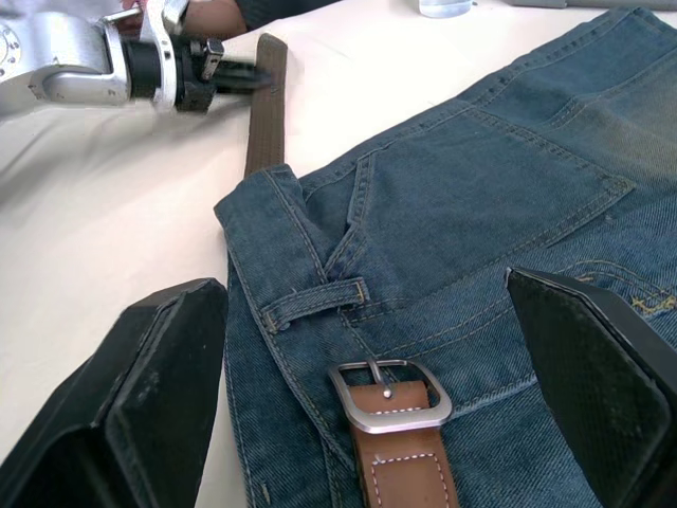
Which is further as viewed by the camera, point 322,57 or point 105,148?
point 322,57

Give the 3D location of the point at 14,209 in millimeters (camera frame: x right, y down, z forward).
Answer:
(-289, -37, 363)

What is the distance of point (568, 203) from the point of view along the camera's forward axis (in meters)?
0.266

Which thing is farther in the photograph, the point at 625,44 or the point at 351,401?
the point at 625,44

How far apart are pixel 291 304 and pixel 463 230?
12.3 centimetres

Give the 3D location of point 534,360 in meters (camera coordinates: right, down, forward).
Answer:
(0.043, 0.024, 0.090)

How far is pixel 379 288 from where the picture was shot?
0.231 m

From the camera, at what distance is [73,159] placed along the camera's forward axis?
412 millimetres

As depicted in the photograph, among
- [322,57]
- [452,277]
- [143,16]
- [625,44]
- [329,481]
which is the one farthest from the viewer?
[322,57]

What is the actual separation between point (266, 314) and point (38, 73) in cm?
24.1

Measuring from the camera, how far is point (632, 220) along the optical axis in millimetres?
227

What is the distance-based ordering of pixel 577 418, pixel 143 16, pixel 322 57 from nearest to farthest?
pixel 577 418, pixel 143 16, pixel 322 57

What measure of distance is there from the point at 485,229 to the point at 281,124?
20.2 centimetres

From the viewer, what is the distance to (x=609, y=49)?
408mm

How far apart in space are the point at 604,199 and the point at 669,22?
367 mm

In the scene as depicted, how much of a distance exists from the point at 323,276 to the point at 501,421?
112mm

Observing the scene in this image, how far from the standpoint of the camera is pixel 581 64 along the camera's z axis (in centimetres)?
39.5

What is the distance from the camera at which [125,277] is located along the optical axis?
0.284 meters

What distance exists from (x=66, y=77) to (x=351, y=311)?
0.876 ft

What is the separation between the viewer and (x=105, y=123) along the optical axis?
1.494ft

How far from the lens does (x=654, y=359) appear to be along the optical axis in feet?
0.197

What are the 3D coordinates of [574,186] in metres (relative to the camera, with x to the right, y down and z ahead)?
(0.160, -0.043, 0.277)

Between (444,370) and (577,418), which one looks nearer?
(577,418)
